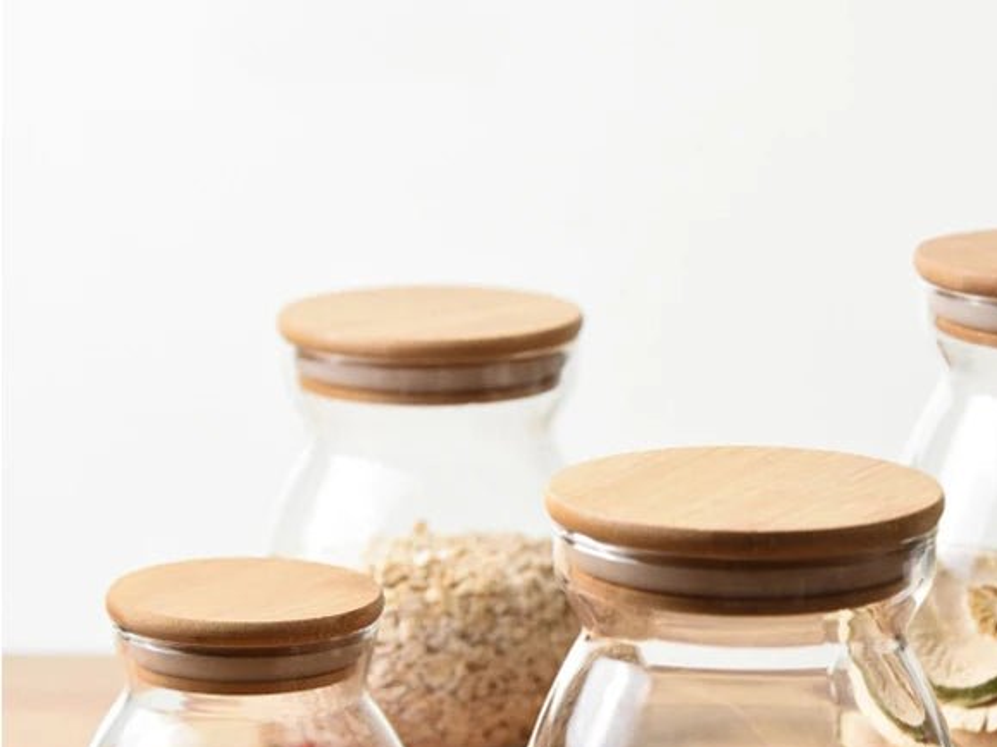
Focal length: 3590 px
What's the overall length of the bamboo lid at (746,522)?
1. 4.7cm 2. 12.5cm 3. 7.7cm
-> 3. 7.7cm
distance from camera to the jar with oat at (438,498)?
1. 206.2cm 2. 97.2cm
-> 2. 97.2cm
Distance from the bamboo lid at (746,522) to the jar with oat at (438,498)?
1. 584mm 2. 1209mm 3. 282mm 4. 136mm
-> 3. 282mm
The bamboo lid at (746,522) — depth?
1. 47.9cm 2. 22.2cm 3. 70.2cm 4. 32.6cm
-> 3. 70.2cm
